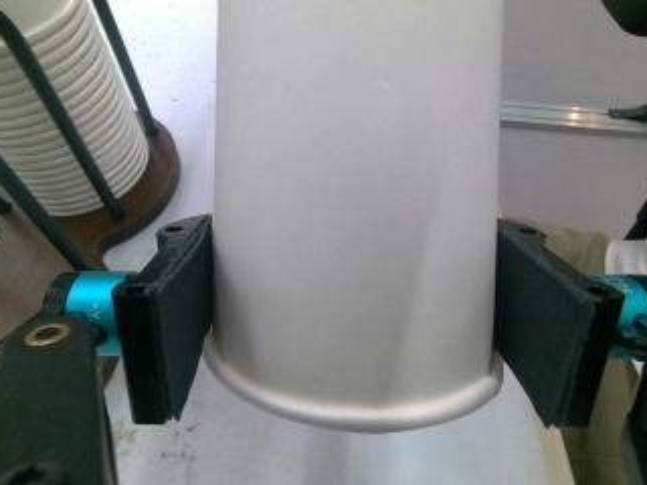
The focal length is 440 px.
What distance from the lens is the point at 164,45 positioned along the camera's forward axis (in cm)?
34.2

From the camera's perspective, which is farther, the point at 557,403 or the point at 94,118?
the point at 94,118

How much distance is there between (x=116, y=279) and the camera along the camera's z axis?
0.267ft

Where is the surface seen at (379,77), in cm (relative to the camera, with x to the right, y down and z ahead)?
(0.9, -2.7, 7.3)

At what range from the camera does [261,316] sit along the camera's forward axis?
0.083 m

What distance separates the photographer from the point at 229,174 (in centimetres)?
8.5

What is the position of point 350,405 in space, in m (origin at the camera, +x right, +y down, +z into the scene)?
(0.005, 0.030, 0.080)

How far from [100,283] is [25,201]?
0.340 feet

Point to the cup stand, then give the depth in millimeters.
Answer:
[152, 182], 239 millimeters

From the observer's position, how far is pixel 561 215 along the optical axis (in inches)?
36.94

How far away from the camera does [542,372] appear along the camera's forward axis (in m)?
0.080

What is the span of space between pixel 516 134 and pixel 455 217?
111.3cm

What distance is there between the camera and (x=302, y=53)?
0.241ft

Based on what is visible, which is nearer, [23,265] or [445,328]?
[445,328]

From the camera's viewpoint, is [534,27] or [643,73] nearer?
[643,73]

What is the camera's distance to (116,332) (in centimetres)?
7.7

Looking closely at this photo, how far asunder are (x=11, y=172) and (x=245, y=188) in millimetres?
115

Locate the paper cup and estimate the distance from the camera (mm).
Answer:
(358, 190), 76 mm

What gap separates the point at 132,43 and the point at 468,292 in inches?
14.16
